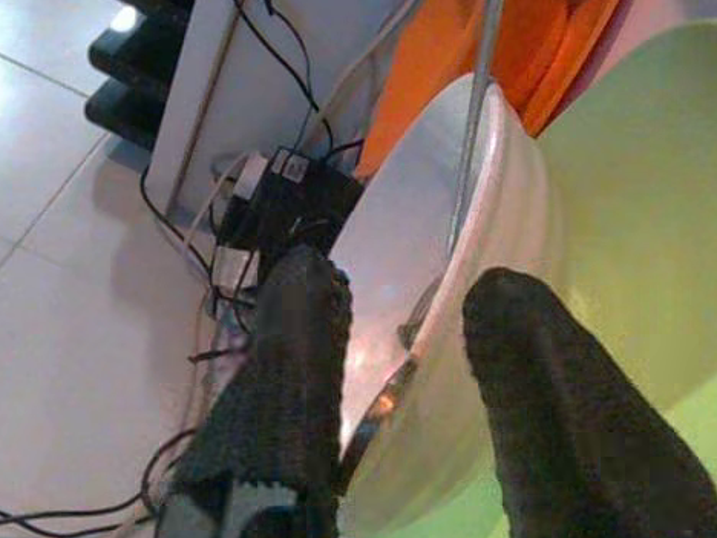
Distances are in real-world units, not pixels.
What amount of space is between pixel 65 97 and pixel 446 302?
902 mm

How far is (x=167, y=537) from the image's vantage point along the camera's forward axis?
6.1cm

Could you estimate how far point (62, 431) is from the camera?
62.8cm

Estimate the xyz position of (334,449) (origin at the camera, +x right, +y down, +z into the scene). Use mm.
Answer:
(-3, 20, 69)

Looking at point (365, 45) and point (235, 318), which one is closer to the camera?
point (365, 45)

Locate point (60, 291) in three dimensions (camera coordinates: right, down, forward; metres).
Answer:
(-0.345, 0.027, 0.709)

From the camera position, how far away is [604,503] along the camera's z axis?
6.0 centimetres

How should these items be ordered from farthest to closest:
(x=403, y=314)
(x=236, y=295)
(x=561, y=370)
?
(x=236, y=295)
(x=403, y=314)
(x=561, y=370)

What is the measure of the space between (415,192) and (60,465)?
547 mm

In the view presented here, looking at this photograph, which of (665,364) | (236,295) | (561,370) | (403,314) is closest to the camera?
(561,370)

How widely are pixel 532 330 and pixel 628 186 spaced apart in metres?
0.121

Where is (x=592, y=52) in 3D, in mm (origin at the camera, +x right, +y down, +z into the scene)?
(105, -97, 274)

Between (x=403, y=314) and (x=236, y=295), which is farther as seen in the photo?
(x=236, y=295)

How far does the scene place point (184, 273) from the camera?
2.519ft

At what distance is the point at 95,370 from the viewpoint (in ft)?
2.213

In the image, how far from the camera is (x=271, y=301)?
9.2cm

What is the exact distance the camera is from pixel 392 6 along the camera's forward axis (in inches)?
20.55

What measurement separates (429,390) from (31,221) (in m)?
0.763

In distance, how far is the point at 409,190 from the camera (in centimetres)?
22.8

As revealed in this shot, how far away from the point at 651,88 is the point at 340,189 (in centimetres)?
44.9

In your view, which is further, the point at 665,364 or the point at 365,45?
the point at 365,45

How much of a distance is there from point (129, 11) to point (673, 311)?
73.1 cm

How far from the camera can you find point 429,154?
0.213 m
